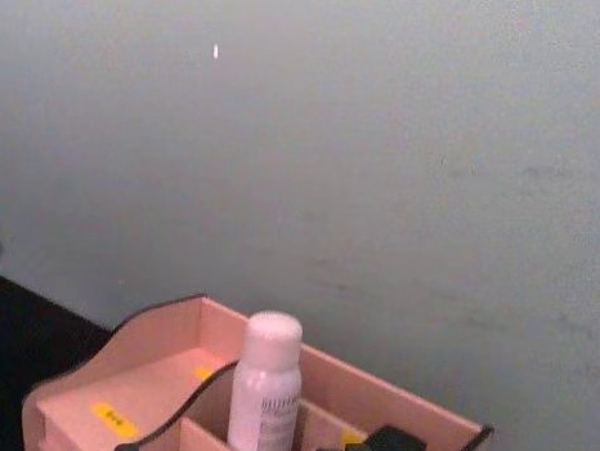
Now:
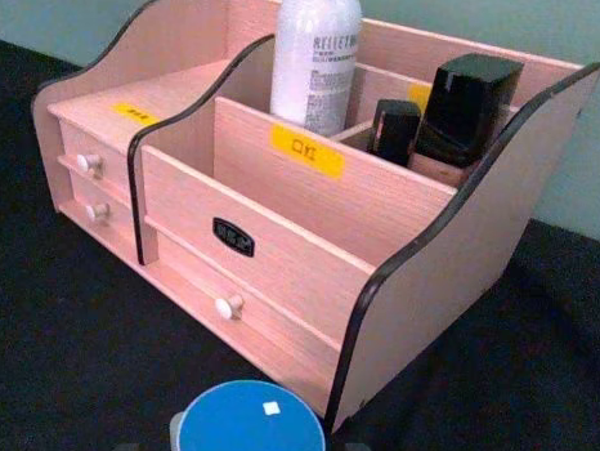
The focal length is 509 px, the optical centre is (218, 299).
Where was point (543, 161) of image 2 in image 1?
out of view
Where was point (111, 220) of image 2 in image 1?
out of view
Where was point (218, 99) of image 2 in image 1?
[184, 422]
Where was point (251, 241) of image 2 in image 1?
out of view
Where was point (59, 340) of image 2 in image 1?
out of view
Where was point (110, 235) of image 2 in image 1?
out of view
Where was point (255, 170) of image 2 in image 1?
out of view
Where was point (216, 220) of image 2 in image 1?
out of view
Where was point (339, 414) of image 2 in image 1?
out of view
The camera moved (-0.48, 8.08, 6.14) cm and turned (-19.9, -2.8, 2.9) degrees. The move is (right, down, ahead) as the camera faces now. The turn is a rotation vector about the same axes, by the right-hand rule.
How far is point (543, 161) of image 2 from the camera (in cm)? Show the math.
Same point in image 1: out of view, so can't triangulate
Depth by eye ≈ 26.8 cm
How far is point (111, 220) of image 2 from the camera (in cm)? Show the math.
Same point in image 1: out of view, so can't triangulate
Depth by eye ≈ 36.5 cm
